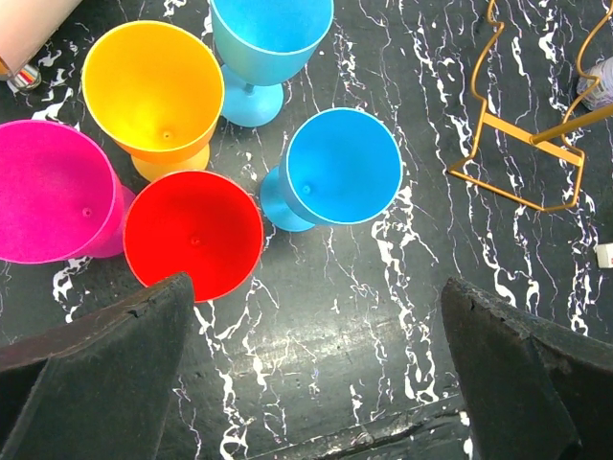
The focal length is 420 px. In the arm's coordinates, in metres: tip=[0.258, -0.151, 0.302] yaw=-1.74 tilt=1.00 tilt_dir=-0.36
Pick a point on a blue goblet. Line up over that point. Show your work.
Blue goblet: at (269, 33)
Spot straight below the gripper: (239, 277)
Error right in the image ≈ 0.011 m
Error up in the image ≈ 0.205 m
Image right, in the arm's axes = (cos(yaw), sin(yaw)) = (cos(-1.74), sin(-1.74)) = (-0.168, -0.986)
Image up, in the arm's axes = (-sin(yaw), cos(yaw)) = (0.986, -0.168)
Move = error right × image right + error up × image up = 0.011 × (-0.168, -0.986) + 0.205 × (0.986, -0.168) = (0.200, -0.045) m
Goal = tip + move = (0.258, -0.151) + (0.200, -0.045) = (0.458, -0.196) m
Length of the move = √(0.200² + (-0.045)²) = 0.205 m
Lined up before moving (within 0.02 m)? 0.205 ≥ 0.02, so no
